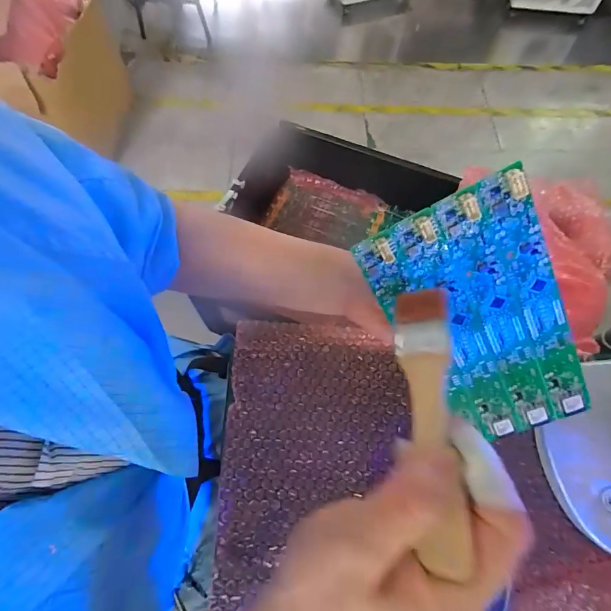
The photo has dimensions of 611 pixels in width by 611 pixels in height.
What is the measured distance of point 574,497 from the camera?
1.237ft

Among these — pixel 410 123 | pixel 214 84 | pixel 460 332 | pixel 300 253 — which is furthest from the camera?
pixel 214 84

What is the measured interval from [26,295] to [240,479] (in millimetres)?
282

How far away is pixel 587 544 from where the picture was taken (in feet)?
1.248

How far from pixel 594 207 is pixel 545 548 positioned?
0.529 m

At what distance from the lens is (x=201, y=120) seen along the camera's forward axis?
197.1 centimetres

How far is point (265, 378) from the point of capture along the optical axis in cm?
43.5

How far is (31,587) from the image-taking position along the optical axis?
16.3cm

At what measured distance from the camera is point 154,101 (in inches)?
77.76

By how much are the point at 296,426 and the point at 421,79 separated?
6.936ft

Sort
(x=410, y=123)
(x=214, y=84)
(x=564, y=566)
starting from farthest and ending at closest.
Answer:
(x=214, y=84) → (x=410, y=123) → (x=564, y=566)

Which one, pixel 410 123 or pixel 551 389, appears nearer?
pixel 551 389

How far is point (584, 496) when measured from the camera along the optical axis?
37.5 cm

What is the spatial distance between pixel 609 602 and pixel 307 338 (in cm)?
39.0

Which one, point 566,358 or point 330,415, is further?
point 330,415

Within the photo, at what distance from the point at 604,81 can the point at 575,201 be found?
84.54 inches

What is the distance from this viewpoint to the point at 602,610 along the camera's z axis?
34.5 cm

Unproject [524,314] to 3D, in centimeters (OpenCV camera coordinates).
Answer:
(14.7, 0.6, 24.7)

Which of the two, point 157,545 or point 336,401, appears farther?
point 336,401

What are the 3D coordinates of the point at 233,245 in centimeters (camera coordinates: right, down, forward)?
(-6.7, -5.5, 34.1)

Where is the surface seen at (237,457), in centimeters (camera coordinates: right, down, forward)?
(-7.4, 16.4, 39.8)

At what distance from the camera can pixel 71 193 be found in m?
0.230
